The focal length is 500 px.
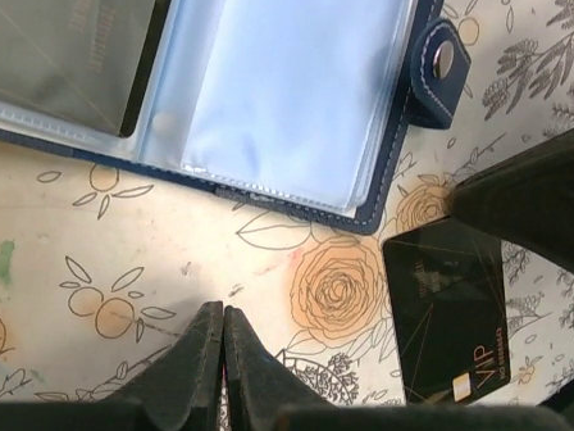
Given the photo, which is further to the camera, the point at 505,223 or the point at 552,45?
the point at 552,45

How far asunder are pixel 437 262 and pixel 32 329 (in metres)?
0.143

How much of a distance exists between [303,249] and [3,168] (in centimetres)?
9.4

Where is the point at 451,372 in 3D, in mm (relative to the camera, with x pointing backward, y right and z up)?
(-209, 67, -64)

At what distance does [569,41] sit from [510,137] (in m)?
0.042

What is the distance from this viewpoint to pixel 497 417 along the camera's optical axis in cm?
3.4

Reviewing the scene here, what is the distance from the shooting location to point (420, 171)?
0.607 feet

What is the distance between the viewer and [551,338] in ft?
0.762

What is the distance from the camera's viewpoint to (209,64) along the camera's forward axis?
0.134m

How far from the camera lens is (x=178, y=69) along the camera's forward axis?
0.132 m

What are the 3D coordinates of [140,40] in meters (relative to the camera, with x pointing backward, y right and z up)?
(-0.122, -0.036, 0.043)

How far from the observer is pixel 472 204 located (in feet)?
0.591

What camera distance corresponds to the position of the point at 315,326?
17.6 centimetres

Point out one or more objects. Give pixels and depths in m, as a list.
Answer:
- dark card (9, 21): 0.103 m

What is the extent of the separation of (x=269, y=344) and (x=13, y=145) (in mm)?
100

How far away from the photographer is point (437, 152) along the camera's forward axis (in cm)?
18.7

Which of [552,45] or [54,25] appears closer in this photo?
[54,25]

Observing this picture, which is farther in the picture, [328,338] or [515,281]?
[515,281]
